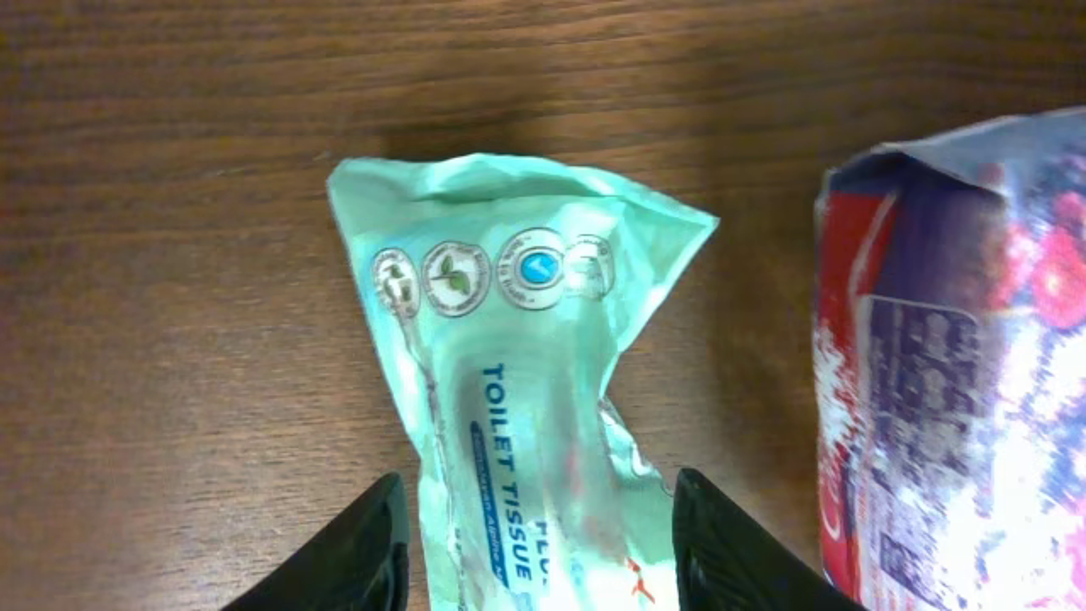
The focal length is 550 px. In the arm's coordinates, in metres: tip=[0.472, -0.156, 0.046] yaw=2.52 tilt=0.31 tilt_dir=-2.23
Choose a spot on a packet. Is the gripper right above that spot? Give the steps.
Packet: at (521, 253)
Spot straight below the gripper: (540, 481)
Offset right in the picture ≈ -0.003 m
Offset up in the picture ≈ 0.042 m
Picture right, in the arm's axes = (cos(yaw), sin(yaw)) = (cos(2.52), sin(2.52)) = (-0.813, 0.582)
Picture up, in the arm's axes = (-sin(yaw), cos(yaw)) = (-0.582, -0.813)
Move = offset right × picture right + offset up × picture up = -0.003 × (-0.813, 0.582) + 0.042 × (-0.582, -0.813) = (-0.022, -0.036) m
Target = tip + move = (0.472, -0.156) + (-0.022, -0.036) = (0.450, -0.192) m
Distance to move = √((-0.022)² + (-0.036)²) = 0.042 m
Lined up (within 0.02 m)? 0.042 ≥ 0.02, so no
